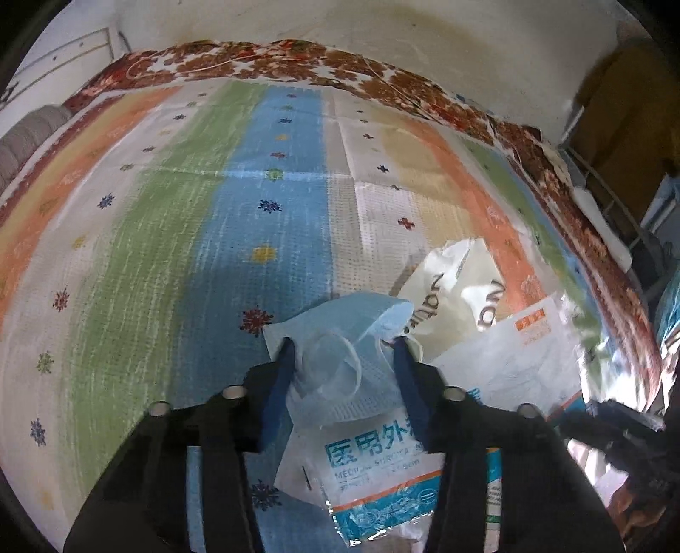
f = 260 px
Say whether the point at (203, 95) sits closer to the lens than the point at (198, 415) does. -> no
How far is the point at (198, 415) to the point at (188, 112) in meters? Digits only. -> 0.478
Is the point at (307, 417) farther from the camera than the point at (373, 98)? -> no
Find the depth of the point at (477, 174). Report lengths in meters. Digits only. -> 0.474
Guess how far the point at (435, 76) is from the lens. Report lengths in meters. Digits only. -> 0.730
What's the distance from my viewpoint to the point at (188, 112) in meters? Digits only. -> 0.323
